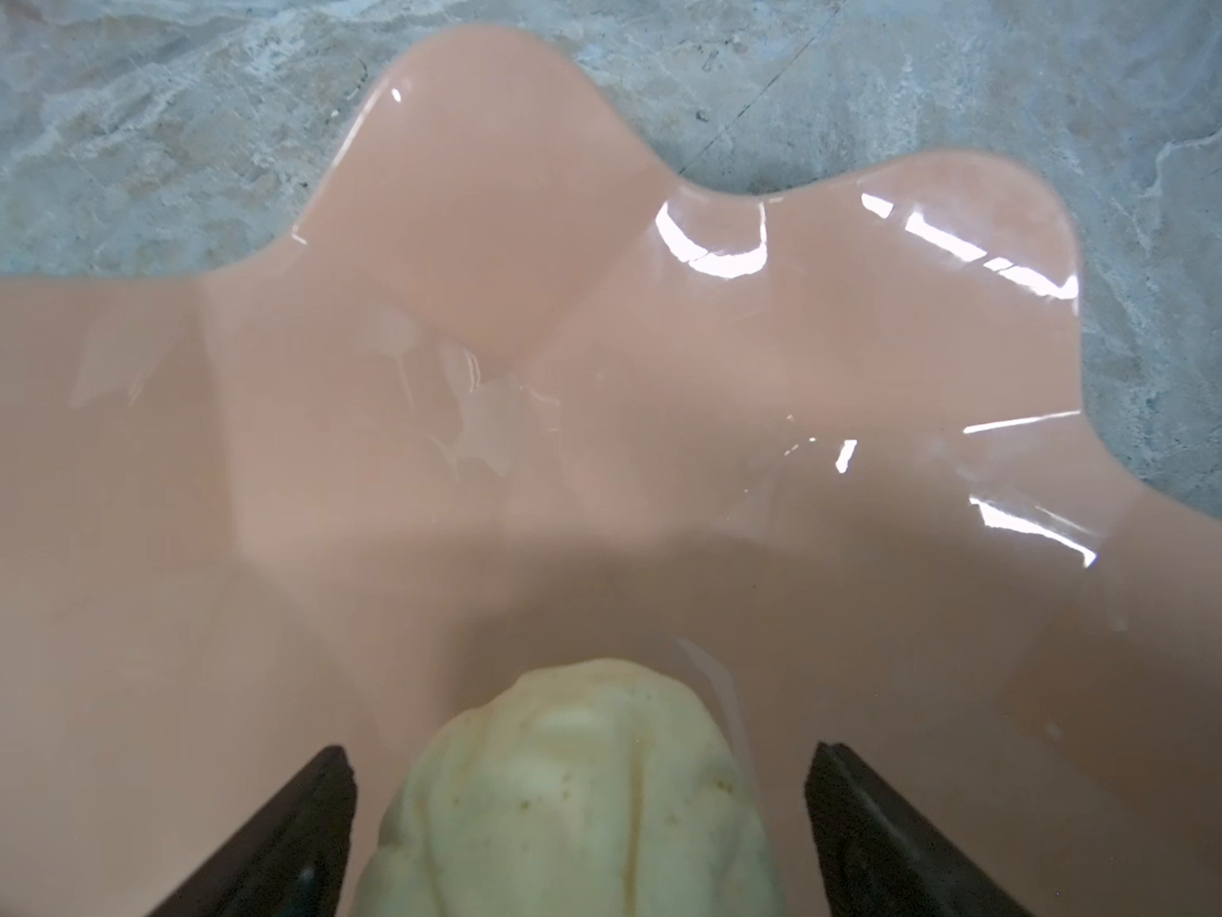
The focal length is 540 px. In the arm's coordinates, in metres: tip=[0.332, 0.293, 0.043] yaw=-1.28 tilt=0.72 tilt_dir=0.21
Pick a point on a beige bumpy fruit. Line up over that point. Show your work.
Beige bumpy fruit: pixel (570, 824)
Where the gripper would land: (573, 774)
Gap right in the image: about -0.002 m
Gap up in the image: about 0.000 m
Image right, in the arm's axes = (cos(yaw), sin(yaw)) = (cos(-1.28), sin(-1.28)) = (0.287, -0.958)
Image up, in the arm's axes = (-sin(yaw), cos(yaw)) = (0.958, 0.287)
Move = gap right * image right + gap up * image up = -0.002 * (0.287, -0.958) + 0.000 * (0.958, 0.287) = (-0.001, 0.002) m
Target = tip + move = (0.332, 0.293) + (-0.001, 0.002) = (0.331, 0.295) m
Distance to move = sqrt((-0.001)^2 + 0.002^2) = 0.002 m
Lined up already (within 0.02 m)? 0.002 < 0.02, so yes
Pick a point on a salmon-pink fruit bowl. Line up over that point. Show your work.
Salmon-pink fruit bowl: pixel (539, 371)
Where the gripper would land: (573, 774)
Gap right in the image: about -0.007 m
Gap up in the image: about 0.073 m
Image right, in the arm's axes = (cos(yaw), sin(yaw)) = (cos(-1.28), sin(-1.28)) = (0.287, -0.958)
Image up, in the arm's axes = (-sin(yaw), cos(yaw)) = (0.958, 0.287)
Move = gap right * image right + gap up * image up = -0.007 * (0.287, -0.958) + 0.073 * (0.958, 0.287) = (0.068, 0.028) m
Target = tip + move = (0.332, 0.293) + (0.068, 0.028) = (0.400, 0.321) m
Distance to move = sqrt(0.068^2 + 0.028^2) = 0.074 m
Lined up already (within 0.02 m)? 0.074 >= 0.02, so no
